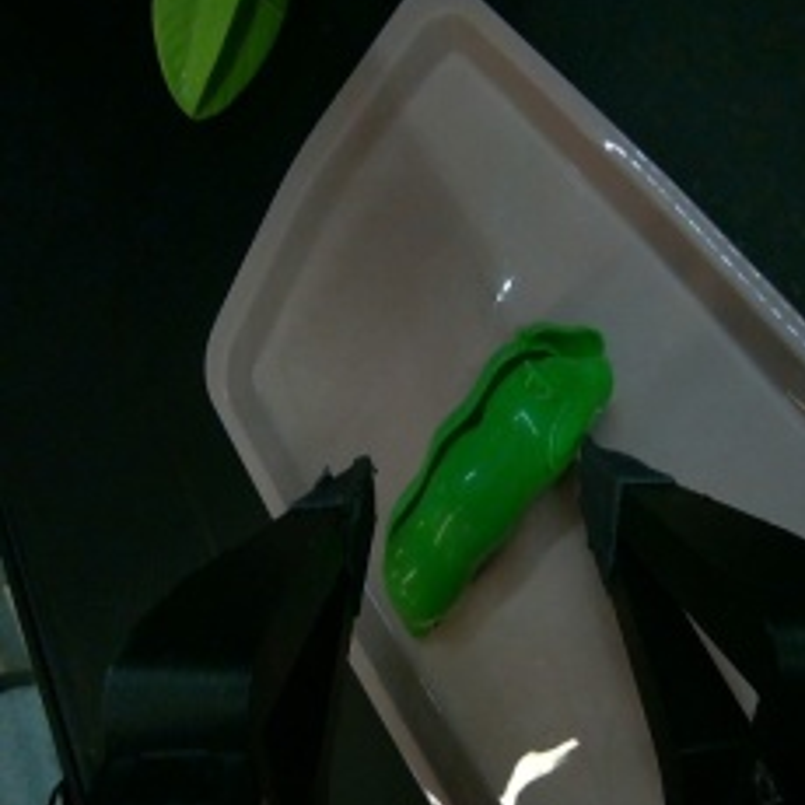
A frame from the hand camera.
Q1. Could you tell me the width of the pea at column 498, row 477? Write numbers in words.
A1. three centimetres

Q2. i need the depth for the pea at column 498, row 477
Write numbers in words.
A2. fifteen centimetres

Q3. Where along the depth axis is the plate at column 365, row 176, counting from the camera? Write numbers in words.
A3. twenty centimetres

